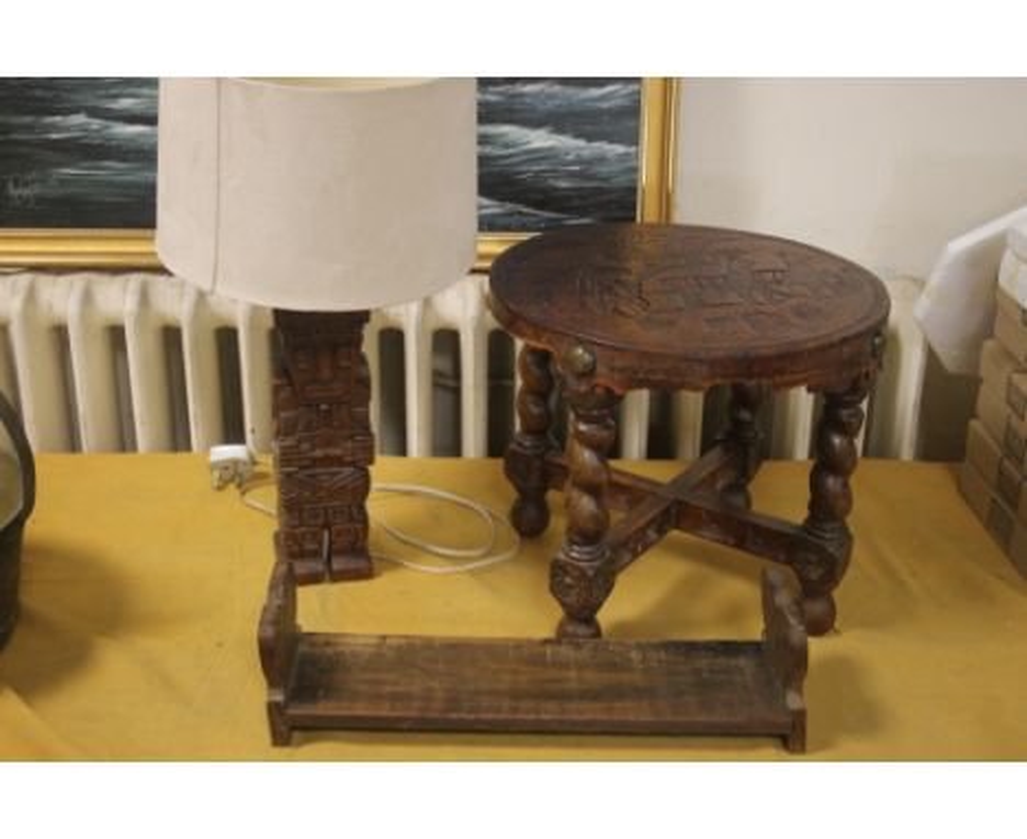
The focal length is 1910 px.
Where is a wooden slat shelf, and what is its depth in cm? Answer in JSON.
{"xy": [534, 681], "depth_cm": 219.3}
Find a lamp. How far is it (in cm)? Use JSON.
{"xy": [319, 255], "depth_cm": 204.0}
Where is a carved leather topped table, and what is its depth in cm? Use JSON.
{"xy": [685, 343], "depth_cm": 211.2}
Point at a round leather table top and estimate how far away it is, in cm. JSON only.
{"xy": [692, 304], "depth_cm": 222.3}
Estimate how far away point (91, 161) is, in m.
2.657
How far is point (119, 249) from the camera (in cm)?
269.7
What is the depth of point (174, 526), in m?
2.541
